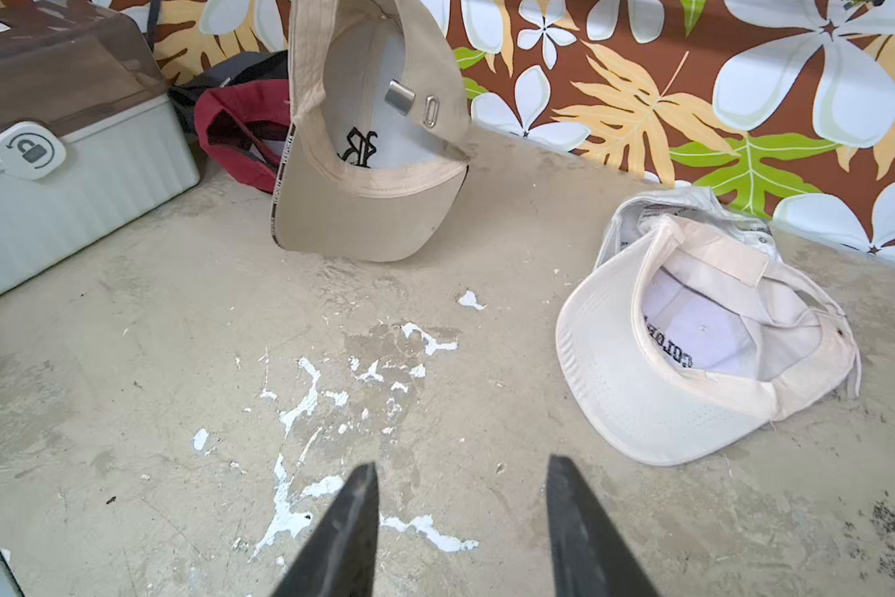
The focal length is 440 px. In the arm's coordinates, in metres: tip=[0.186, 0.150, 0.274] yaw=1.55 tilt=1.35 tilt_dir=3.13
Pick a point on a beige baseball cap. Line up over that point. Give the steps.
Beige baseball cap: at (374, 160)
Spot straight below the gripper: below the picture
Error right in the picture ≈ -0.088 m
Error up in the picture ≈ 0.325 m
Picture right, in the arm's axes = (cos(yaw), sin(yaw)) = (cos(1.55), sin(1.55)) = (0.021, 1.000)
Picture up, in the arm's axes = (-sin(yaw), cos(yaw)) = (-1.000, 0.021)
Move = error right · picture right + error up · picture up = -0.088 · (0.021, 1.000) + 0.325 · (-1.000, 0.021) = (-0.327, -0.081) m
Goal = tip + move = (0.186, 0.150) + (-0.327, -0.081) = (-0.141, 0.069) m
Distance to move = √((-0.327)² + (-0.081)²) = 0.337 m
Lined up to begin with (within 0.02 m)? 0.337 ≥ 0.02, so no
